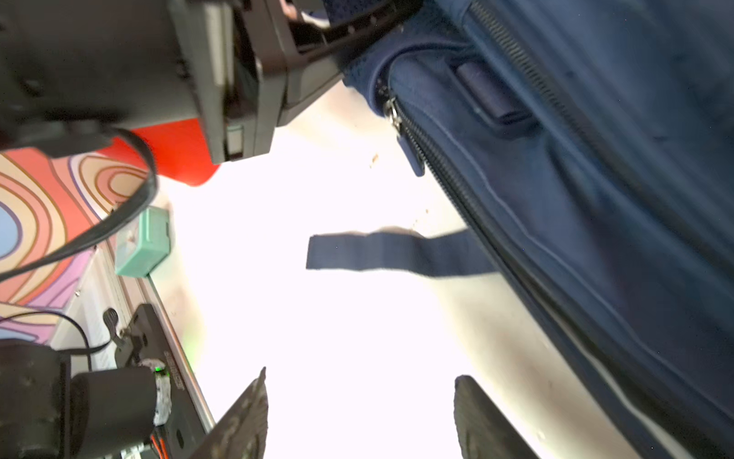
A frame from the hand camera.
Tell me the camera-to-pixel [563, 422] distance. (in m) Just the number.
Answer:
0.138
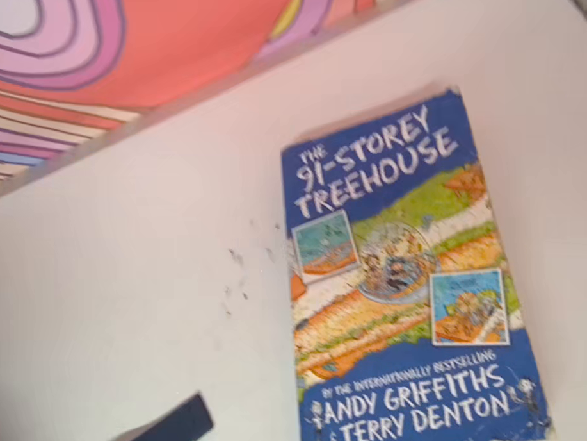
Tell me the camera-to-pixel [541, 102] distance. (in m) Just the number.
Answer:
0.328
